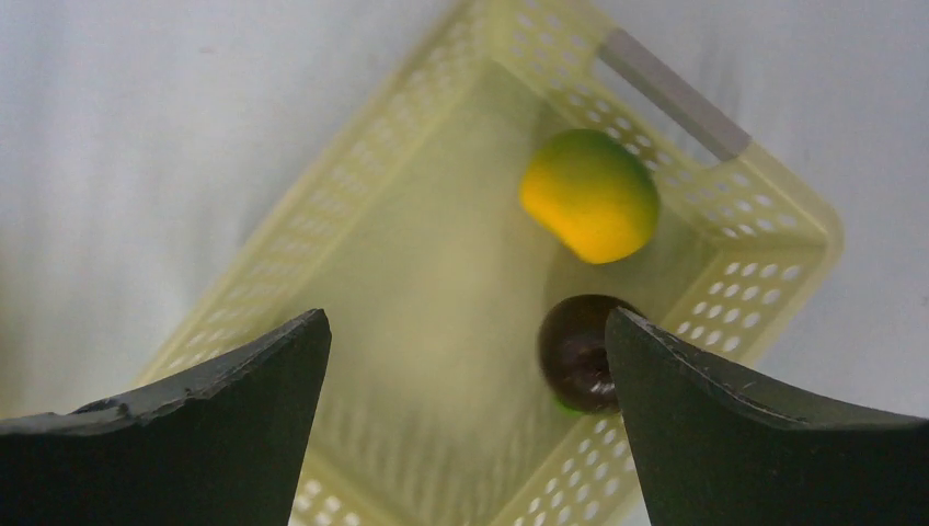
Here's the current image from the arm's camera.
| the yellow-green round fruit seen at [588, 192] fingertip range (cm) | 10.9 |
